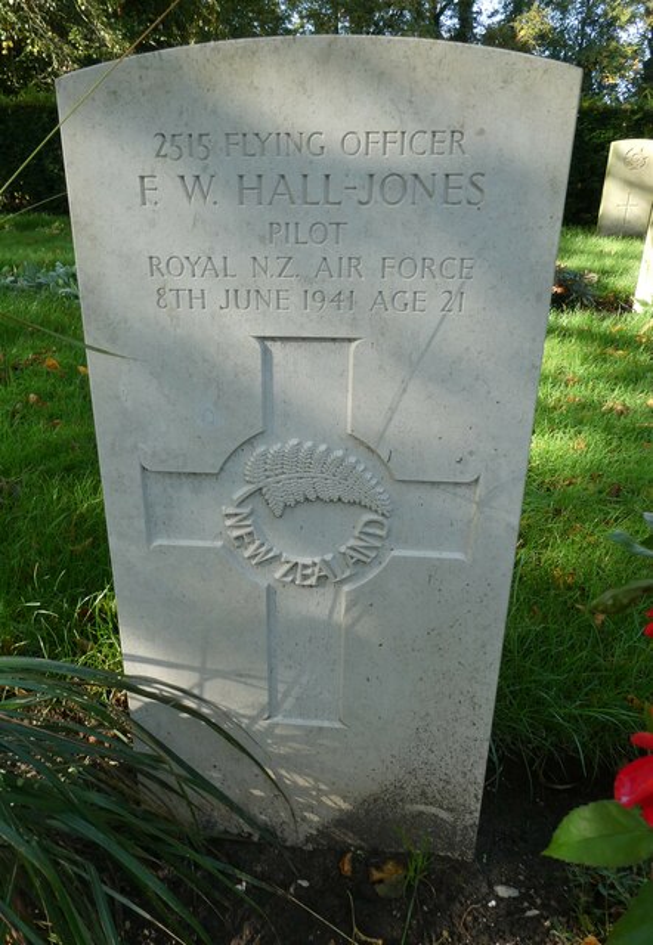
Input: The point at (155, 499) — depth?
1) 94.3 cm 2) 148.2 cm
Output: 1)
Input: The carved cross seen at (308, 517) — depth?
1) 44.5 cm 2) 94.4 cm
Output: 2)
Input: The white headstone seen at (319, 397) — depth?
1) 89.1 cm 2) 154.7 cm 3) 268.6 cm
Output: 1)
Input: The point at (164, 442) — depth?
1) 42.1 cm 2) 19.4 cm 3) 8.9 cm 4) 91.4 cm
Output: 4)
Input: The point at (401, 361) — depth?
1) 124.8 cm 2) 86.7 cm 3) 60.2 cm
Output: 2)
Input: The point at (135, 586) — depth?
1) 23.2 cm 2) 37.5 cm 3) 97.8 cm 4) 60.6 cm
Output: 3)
